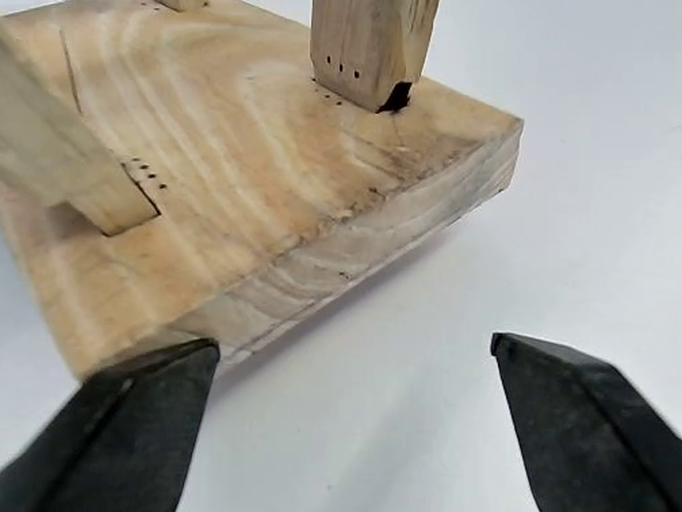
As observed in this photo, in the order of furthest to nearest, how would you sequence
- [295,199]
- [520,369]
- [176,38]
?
[176,38]
[295,199]
[520,369]

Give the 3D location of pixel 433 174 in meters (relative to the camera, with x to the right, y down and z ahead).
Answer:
(0.028, -0.025, 0.126)

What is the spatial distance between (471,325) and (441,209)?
0.05 metres

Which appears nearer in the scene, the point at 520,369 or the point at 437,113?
the point at 520,369

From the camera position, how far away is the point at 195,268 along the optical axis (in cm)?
10.2

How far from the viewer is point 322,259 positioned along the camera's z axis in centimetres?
11.7

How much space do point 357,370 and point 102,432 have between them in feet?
0.30

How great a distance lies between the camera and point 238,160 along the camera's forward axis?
131 mm

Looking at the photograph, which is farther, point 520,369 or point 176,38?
point 176,38

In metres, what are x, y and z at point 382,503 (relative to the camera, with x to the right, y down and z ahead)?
(0.012, 0.074, 0.115)

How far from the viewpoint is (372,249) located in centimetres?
12.8

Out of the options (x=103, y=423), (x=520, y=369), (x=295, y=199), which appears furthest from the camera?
(x=295, y=199)

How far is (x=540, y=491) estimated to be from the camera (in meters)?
0.07

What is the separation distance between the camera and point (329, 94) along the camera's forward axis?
15.7 cm

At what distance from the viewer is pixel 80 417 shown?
6.2cm

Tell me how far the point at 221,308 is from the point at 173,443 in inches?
1.27

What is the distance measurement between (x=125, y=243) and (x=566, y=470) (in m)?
0.11

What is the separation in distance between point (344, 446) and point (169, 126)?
0.12m

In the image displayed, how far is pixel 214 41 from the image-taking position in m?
0.19

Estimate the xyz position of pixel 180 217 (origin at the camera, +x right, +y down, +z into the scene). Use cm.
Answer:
(-4.3, -1.0, 11.5)

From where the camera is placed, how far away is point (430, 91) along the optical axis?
15.5cm
